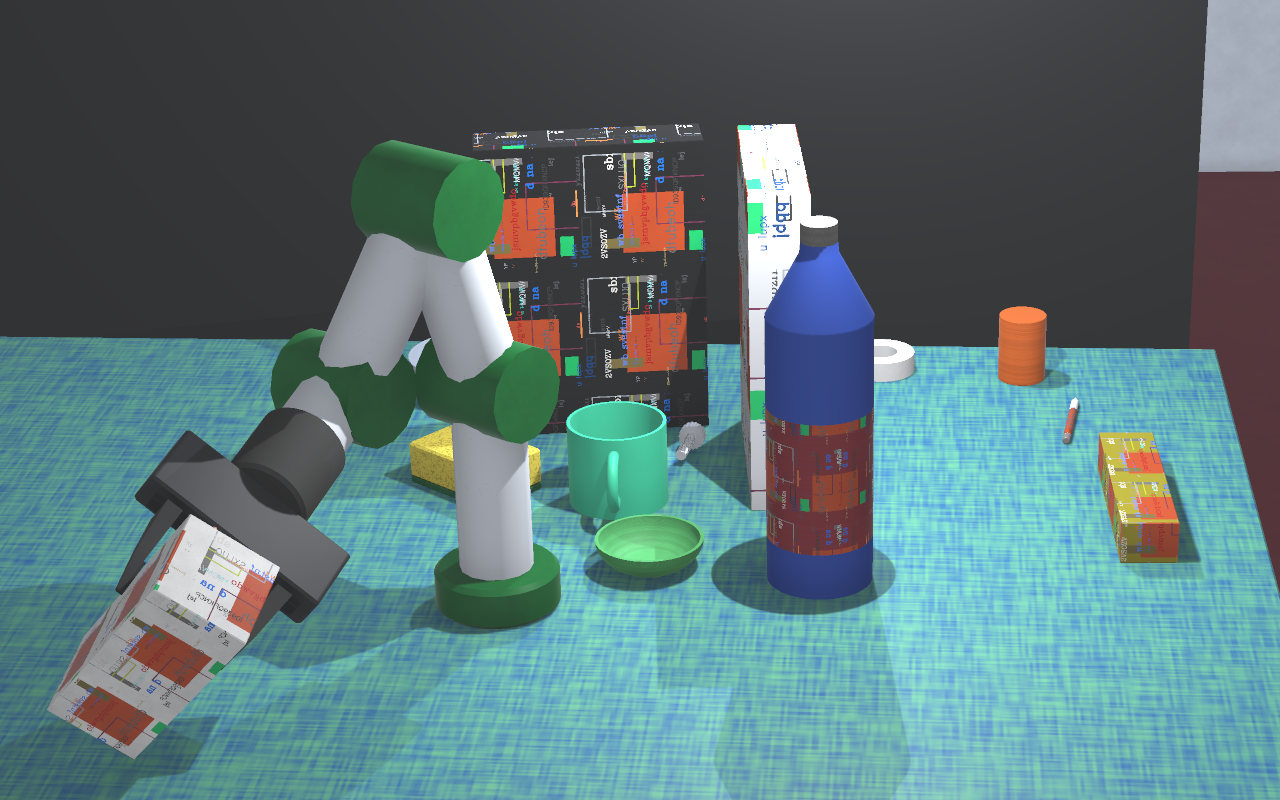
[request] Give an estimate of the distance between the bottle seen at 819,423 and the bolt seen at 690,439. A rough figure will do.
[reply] ~1 ft
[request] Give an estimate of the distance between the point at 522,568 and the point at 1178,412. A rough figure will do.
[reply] ~2 ft
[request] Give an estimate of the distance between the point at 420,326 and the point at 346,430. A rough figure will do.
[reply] ~3 ft
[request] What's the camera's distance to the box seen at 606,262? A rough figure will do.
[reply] ~8 ft
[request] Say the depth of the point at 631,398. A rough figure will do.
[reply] ~8 ft
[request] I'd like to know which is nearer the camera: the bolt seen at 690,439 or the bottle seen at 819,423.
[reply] the bottle
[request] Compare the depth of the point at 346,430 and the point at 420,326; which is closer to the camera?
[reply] the point at 346,430
